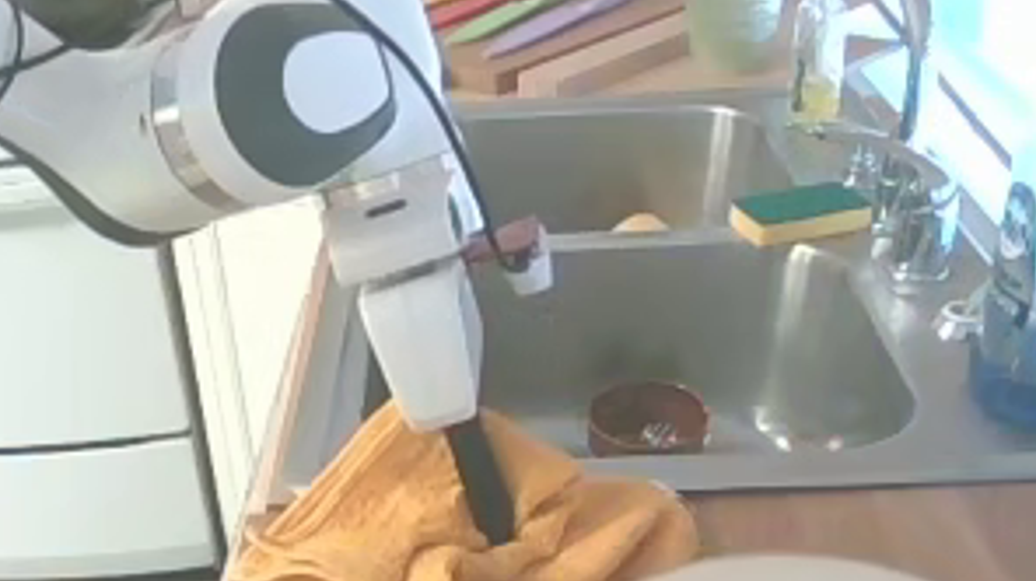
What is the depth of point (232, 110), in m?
0.622
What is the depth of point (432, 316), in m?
0.674
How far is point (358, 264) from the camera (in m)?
0.680
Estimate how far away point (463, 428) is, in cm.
76.9
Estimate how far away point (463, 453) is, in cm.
77.7
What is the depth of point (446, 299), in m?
0.673
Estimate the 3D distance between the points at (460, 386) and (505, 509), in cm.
13.4
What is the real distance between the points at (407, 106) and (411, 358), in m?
0.133
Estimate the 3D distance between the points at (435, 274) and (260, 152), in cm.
10.9
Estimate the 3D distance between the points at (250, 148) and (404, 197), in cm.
10.8
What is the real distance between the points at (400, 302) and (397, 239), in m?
0.031
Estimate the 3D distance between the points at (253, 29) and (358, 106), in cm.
6.2
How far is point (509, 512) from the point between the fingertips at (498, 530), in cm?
1.9
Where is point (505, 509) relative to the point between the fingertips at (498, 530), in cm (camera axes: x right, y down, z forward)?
0.2, -1.3, -1.6
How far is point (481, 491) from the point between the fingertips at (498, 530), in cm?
3.3
